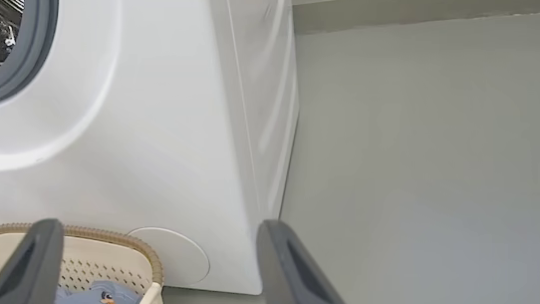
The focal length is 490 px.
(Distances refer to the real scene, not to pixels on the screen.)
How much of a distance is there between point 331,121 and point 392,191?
0.19 metres

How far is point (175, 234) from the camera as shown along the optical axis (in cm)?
52.4

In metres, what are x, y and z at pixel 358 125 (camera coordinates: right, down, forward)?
(0.136, -0.043, 0.855)

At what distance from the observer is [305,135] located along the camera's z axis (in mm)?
846

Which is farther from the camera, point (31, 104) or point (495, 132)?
point (495, 132)

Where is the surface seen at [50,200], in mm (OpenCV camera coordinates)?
(-246, 57, 523)

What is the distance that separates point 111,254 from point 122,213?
0.05 metres

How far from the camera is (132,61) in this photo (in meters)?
0.40

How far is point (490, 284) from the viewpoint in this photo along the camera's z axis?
59.1cm

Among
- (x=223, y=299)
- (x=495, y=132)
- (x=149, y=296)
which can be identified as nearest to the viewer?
(x=149, y=296)

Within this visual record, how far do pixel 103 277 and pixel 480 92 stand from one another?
0.67 meters

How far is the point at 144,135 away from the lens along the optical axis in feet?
1.46

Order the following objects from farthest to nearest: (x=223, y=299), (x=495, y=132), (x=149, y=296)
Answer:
(x=495, y=132)
(x=223, y=299)
(x=149, y=296)

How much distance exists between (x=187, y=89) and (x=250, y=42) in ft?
0.35

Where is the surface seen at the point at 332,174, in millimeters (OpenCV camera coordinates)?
(86, 34, 764)

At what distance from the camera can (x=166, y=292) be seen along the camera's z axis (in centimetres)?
60.5

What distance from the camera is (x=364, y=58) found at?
102.8 cm

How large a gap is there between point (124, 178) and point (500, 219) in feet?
1.49

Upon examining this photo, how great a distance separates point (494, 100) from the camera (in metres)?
0.87

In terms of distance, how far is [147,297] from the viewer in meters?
0.42

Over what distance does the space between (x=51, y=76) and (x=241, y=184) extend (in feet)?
0.68
